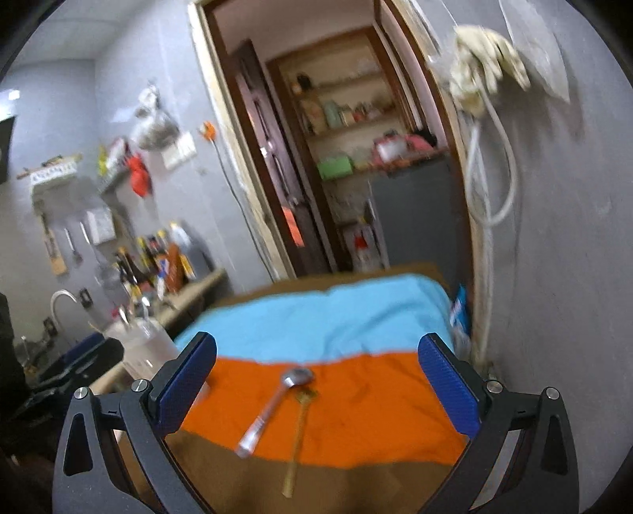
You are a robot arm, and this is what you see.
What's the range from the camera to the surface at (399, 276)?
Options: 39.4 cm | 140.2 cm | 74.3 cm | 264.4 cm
39.4 cm
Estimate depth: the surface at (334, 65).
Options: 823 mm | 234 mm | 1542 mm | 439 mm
1542 mm
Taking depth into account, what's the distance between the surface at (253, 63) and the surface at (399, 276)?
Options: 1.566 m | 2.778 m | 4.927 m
1.566 m
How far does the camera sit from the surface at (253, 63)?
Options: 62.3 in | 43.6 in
43.6 in
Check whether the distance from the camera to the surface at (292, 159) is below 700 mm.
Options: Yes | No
No
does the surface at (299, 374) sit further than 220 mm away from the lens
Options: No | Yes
Yes
